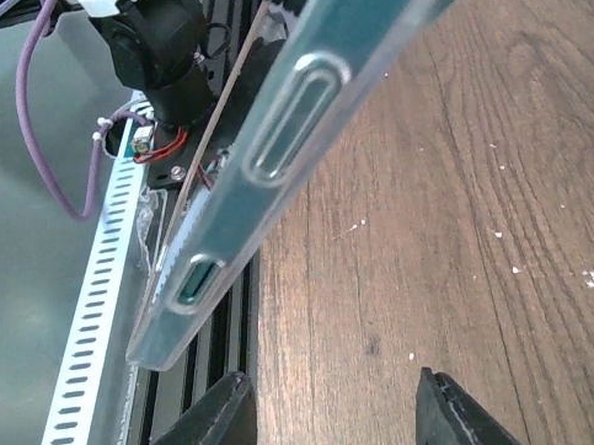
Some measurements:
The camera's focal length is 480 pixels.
further back: point (583,100) or point (562,262): point (583,100)
further back: point (221,289) or point (181,369): point (181,369)
further back: point (423,49) or point (317,428): point (423,49)
camera depth of point (560,208) (cm): 37
